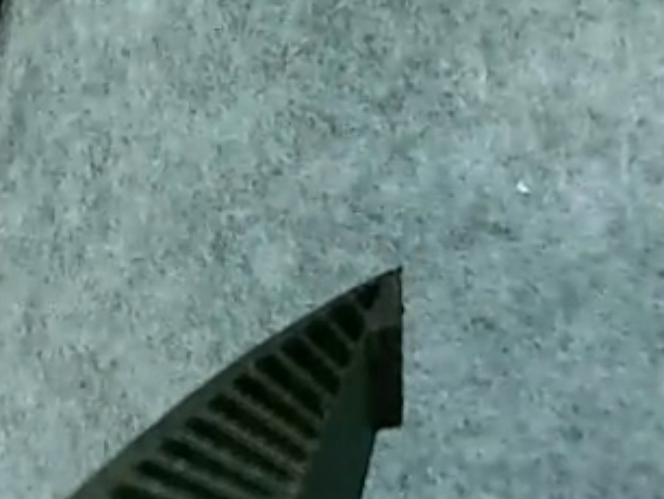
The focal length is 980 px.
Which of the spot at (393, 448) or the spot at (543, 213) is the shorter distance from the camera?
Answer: The spot at (543, 213).
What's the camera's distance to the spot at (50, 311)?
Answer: 23.4 cm.
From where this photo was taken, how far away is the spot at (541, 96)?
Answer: 14.5 cm.
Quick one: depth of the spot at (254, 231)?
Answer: 18.9 cm.
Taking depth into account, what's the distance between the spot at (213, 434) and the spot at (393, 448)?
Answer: 7.7 cm.
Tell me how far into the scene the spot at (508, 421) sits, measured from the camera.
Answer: 15.7 cm.
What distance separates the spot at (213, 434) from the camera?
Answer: 10.1 cm.
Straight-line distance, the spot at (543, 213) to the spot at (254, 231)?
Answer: 6.3 cm.
